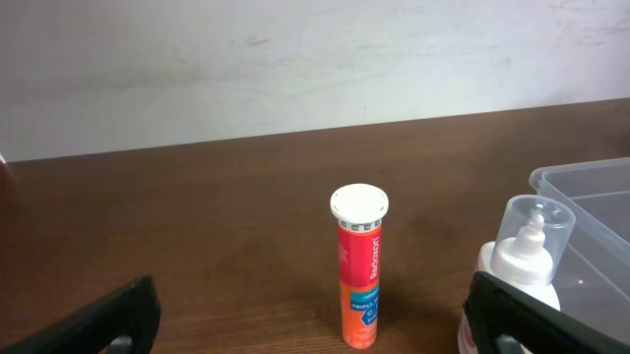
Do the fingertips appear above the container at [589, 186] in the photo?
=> no
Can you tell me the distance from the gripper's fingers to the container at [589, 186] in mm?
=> 289
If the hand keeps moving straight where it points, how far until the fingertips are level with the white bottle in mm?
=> 76
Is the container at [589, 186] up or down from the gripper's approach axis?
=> down
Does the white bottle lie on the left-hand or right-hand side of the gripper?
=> right
